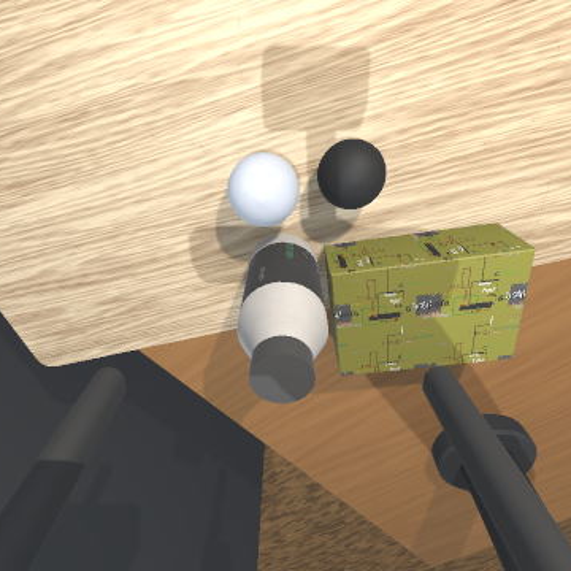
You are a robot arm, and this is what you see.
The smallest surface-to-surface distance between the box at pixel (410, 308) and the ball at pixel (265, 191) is 0.04 m.
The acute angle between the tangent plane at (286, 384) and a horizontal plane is 0 degrees.
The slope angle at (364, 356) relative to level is 0 degrees.
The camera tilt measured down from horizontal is 61 degrees.
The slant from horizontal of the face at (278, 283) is 90 degrees.
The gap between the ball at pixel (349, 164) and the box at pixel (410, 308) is 0.03 m.
